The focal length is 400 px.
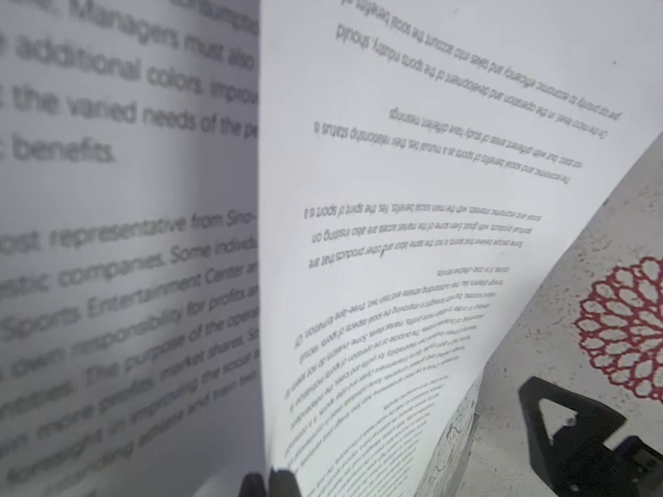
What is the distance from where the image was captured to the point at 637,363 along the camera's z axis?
0.518 meters

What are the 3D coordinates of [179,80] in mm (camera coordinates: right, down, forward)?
(-24, -24, 60)

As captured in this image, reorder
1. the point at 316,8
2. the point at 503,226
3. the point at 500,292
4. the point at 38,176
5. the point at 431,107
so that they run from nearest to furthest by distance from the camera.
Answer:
the point at 38,176 < the point at 316,8 < the point at 431,107 < the point at 503,226 < the point at 500,292

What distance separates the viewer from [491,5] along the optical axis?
11.6cm

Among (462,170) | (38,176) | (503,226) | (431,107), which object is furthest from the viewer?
(503,226)

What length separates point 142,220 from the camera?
6.2cm

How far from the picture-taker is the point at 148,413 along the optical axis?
7.3cm

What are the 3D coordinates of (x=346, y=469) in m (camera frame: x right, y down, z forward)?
(0.005, 0.085, 0.162)

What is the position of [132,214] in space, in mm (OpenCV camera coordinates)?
(-32, -5, 60)

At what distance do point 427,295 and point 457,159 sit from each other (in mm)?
52

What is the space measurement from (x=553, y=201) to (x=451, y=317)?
0.067 metres

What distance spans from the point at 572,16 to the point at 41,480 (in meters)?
0.180

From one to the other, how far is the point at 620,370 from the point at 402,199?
0.539 metres

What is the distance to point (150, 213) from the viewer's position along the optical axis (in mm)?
63

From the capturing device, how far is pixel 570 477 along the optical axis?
297 mm

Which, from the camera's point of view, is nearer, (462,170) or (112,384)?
(112,384)

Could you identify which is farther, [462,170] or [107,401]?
[462,170]

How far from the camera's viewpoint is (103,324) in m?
0.061

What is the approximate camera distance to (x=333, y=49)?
3.16 inches

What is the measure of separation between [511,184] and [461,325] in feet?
0.229

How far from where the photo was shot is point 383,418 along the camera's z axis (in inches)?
6.94

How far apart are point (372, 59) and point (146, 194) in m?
0.057

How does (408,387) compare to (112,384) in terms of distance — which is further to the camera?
(408,387)
